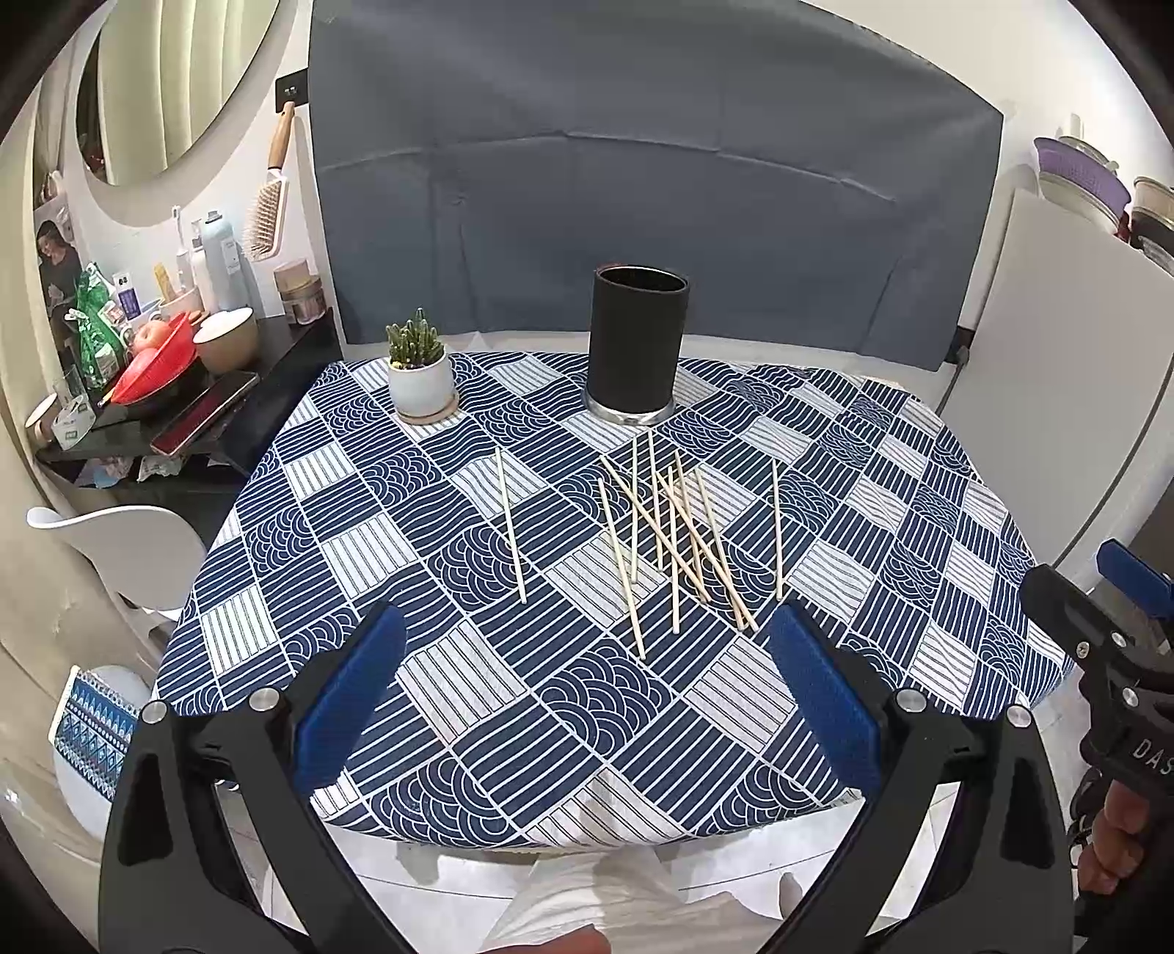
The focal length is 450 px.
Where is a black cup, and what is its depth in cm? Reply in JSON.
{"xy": [637, 306], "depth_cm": 43.8}
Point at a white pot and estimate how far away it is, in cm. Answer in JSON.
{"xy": [422, 392], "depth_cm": 47.9}
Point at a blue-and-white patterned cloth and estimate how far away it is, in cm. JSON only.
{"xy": [519, 726], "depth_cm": 26.9}
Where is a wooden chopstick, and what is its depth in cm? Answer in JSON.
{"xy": [605, 501], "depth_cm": 42.7}
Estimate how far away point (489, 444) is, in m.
0.487
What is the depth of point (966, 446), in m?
0.729
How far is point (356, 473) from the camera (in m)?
0.441
